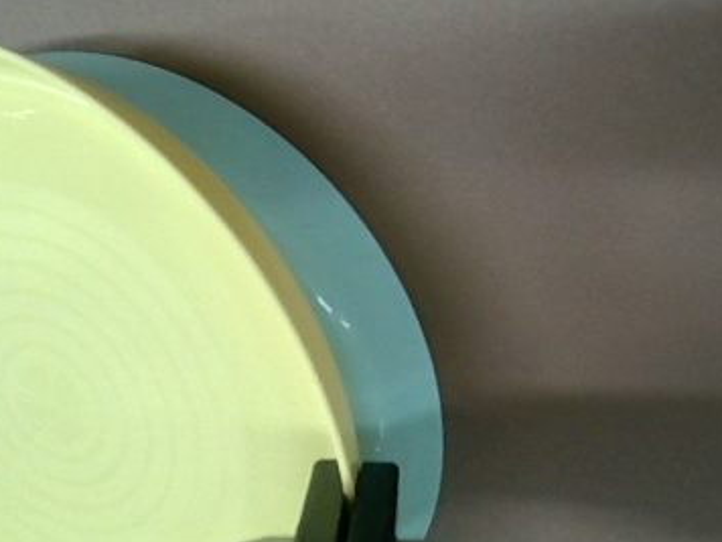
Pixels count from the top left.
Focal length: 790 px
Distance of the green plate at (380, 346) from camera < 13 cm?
no
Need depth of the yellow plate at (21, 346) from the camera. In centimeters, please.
about 20.0 cm
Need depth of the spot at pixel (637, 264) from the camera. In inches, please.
about 6.1 in
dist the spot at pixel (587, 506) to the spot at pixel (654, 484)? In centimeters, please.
about 1.7 cm
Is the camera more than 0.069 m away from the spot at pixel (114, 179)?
yes
